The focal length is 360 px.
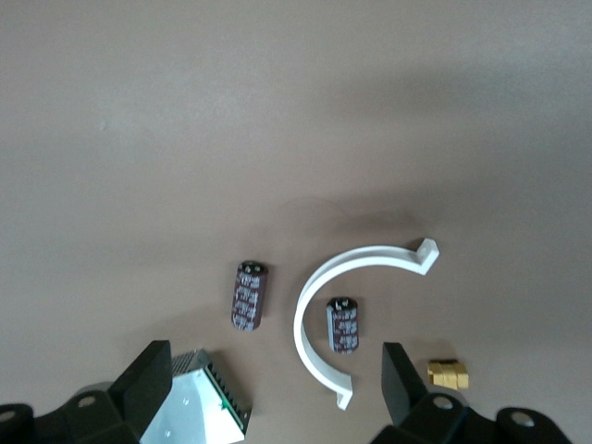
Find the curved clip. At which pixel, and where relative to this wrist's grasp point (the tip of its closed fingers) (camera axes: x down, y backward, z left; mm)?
(313, 284), offset (-9, -165, -23)

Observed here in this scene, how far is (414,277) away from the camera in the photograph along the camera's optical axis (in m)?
0.34

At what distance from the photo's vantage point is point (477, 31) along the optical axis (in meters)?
0.27

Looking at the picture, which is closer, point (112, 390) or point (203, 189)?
point (112, 390)

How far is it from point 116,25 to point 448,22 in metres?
0.27

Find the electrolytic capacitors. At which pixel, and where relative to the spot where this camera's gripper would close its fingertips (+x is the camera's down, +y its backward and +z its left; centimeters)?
(251, 294), offset (0.1, -16.8, 3.4)

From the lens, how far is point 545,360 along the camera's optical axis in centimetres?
36.2

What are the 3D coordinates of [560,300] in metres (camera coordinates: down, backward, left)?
(0.071, -0.340, -0.250)

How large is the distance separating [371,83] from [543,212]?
0.622ft

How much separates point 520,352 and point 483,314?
0.201 ft

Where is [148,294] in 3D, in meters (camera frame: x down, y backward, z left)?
(0.072, -0.374, 0.157)

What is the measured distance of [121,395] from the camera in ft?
0.37

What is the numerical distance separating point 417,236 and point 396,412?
0.732 feet

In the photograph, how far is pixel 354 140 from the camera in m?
0.31

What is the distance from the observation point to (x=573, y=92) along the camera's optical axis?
28.1cm

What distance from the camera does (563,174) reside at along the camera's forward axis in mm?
302

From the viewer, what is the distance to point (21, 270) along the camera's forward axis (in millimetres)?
374

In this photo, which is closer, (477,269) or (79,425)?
(79,425)

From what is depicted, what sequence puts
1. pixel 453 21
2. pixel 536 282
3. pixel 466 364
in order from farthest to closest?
pixel 466 364, pixel 536 282, pixel 453 21
